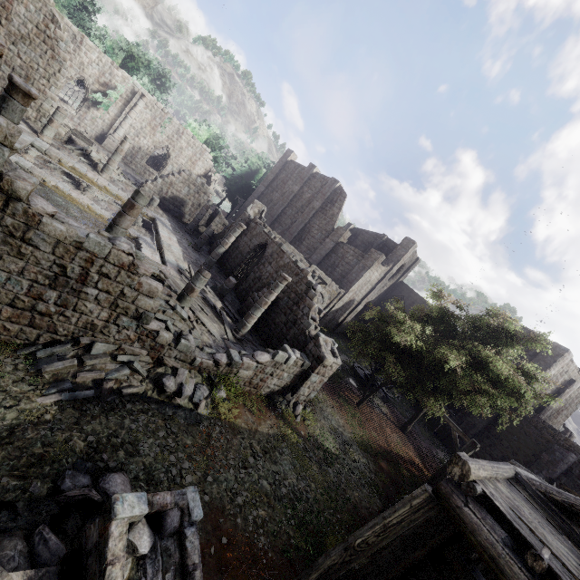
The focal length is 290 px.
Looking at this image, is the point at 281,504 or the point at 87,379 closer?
the point at 87,379

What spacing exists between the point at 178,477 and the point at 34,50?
2538 cm

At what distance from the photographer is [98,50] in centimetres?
2545

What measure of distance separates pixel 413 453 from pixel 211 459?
56.0 ft

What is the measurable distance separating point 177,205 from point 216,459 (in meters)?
22.8

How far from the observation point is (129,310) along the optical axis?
8.25 meters

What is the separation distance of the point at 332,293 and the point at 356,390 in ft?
32.3

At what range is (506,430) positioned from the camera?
24859 mm

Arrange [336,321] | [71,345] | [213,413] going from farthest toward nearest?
[336,321]
[213,413]
[71,345]

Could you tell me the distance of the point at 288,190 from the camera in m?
37.1

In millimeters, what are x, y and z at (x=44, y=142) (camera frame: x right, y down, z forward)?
(-13974, -8395, 16531)

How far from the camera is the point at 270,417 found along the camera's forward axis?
476 inches

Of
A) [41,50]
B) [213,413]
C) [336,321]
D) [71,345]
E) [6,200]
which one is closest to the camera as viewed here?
[6,200]

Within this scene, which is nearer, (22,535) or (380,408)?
(22,535)

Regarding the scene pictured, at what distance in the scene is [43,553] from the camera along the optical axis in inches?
171

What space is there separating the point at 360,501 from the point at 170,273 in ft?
42.6

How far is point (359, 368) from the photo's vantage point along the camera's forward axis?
2744cm

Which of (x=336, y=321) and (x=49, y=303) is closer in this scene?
(x=49, y=303)

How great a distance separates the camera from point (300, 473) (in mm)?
10547

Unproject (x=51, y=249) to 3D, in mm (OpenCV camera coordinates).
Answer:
(-5471, -924, 6645)

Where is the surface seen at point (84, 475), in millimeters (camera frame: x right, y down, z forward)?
(-4203, 3794, 5938)

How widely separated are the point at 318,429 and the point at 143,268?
10.9 meters

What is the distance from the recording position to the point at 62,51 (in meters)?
18.2
